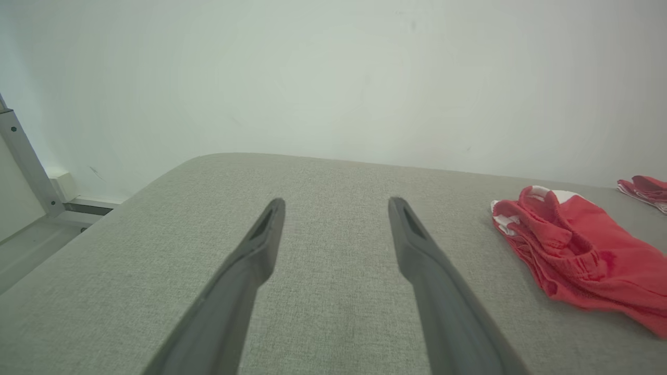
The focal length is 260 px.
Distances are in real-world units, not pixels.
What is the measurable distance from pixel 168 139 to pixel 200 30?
28.9 cm

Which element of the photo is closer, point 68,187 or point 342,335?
point 342,335

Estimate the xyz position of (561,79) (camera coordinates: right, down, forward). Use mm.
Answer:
(512, -269, 543)

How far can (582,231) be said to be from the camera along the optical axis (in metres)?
0.253

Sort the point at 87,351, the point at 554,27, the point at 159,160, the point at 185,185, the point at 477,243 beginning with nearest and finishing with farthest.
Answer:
the point at 87,351 → the point at 477,243 → the point at 185,185 → the point at 554,27 → the point at 159,160

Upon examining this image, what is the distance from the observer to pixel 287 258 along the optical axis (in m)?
0.254

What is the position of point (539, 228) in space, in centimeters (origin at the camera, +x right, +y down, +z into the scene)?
(20.4, 3.0, 24.6)

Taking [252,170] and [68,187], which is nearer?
[252,170]

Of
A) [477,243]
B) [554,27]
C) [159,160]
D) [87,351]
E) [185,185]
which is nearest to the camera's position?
[87,351]

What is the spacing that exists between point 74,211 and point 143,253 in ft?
2.440

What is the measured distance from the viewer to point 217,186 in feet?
1.222

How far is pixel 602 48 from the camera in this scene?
0.505 metres

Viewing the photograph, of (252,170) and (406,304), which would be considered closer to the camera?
(406,304)

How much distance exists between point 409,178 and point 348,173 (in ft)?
0.329

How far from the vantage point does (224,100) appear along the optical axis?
61.5 centimetres

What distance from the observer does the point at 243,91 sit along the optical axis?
0.602m

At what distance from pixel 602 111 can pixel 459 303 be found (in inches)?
32.06

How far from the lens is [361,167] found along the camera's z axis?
44.5cm

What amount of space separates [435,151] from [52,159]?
1118mm

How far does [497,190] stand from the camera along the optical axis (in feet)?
1.357

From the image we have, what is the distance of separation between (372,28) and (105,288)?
616 mm

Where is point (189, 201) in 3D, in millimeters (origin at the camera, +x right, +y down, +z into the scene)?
(-194, 3, 335)

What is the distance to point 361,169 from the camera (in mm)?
441
